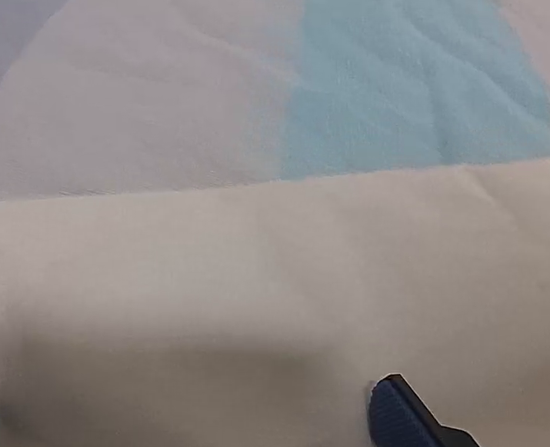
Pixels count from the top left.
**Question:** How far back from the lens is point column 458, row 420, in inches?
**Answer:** 4.3

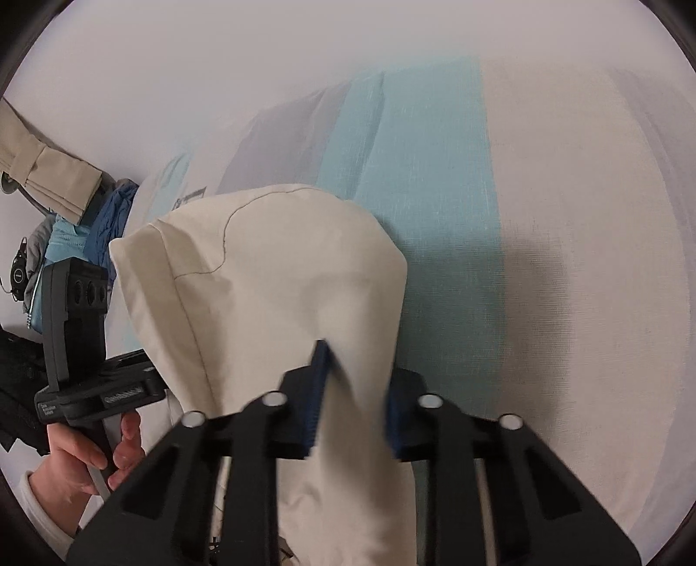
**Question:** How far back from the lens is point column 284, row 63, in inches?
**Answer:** 11.1

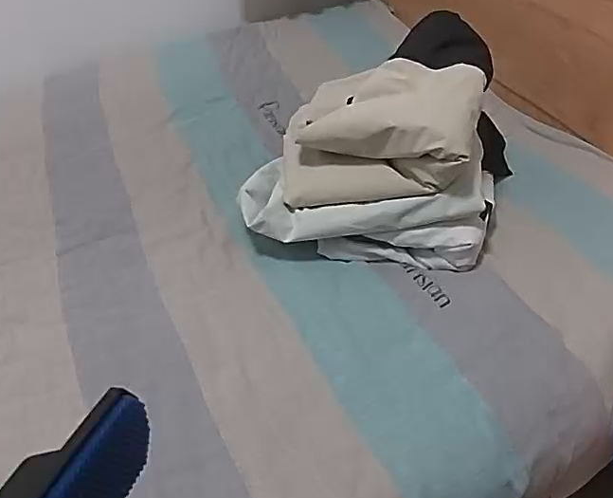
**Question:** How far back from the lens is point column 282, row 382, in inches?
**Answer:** 26.7

